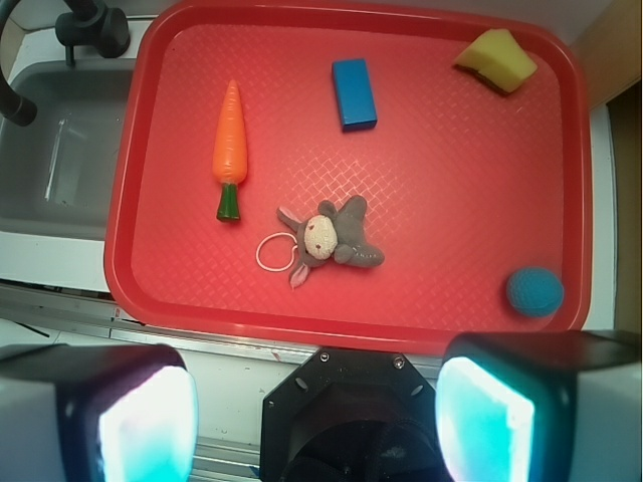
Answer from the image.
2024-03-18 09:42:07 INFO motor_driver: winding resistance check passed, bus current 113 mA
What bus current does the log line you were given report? 113 mA
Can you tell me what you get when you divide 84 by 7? 12
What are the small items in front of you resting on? A red plastic tray
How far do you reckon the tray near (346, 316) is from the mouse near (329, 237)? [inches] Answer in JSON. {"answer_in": 3.0}
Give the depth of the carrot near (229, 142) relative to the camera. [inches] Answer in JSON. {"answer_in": 10.7}
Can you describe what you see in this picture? I see several small items, including a toy carrot, a blue block, a grey plush animal, a yellow chunk and a blue ball, spread out on a red tray beside a sink, with my gripper at the bottom edge.
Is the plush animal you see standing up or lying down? Lying down
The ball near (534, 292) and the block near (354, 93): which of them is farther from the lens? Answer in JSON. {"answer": "block"}
